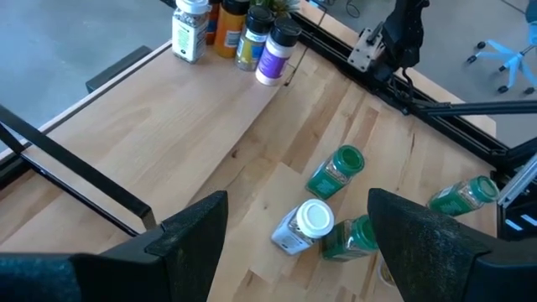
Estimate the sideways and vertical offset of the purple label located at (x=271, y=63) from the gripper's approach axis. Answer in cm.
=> Left 0.9 cm; up 4.2 cm.
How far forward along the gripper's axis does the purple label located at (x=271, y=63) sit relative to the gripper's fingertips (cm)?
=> 38.0 cm.
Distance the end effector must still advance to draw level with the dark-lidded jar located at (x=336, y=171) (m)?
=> 0.263 m.
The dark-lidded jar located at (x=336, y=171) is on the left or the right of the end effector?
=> Right.
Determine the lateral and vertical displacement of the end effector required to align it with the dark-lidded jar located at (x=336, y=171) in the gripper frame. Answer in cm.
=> Right 8.5 cm; down 10.3 cm.
